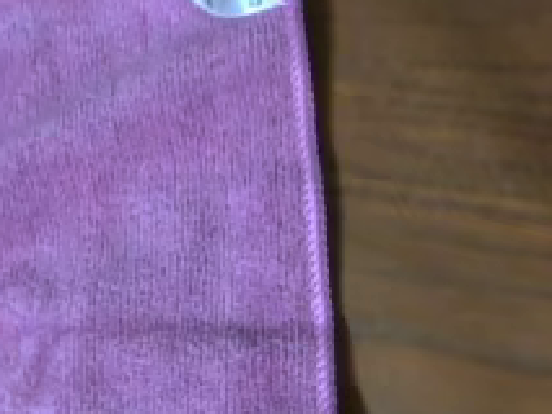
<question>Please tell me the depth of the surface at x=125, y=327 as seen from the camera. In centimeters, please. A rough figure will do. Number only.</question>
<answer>23</answer>
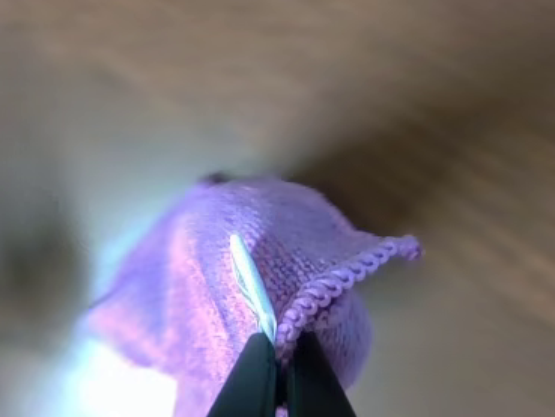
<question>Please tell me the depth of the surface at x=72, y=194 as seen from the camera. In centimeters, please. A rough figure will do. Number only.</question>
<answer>33</answer>
